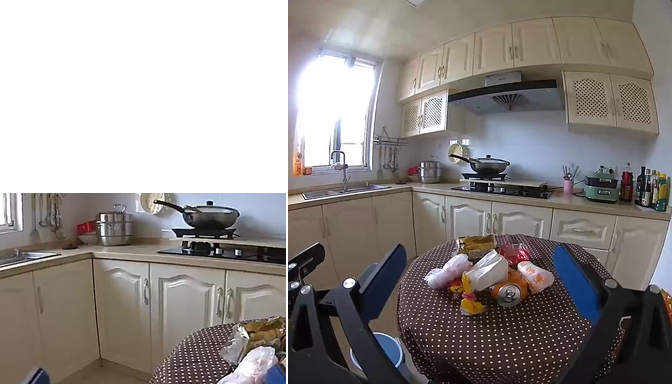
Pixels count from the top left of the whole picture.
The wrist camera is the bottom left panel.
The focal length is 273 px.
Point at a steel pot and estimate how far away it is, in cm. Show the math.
Location: (115, 227)
Endpoints: (95, 227), (133, 224)
Size in pixels = sqrt((133 - 95)^2 + (227 - 224)^2) = 38 px
Real size: about 27.3 cm
Depth = focal length * real size / size in pixels = 273 * 27.3 / 38 = 196.1 cm
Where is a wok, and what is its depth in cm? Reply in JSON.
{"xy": [210, 216], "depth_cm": 141.0}
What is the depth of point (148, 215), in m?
1.99
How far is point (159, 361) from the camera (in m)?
1.54
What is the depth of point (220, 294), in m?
1.25
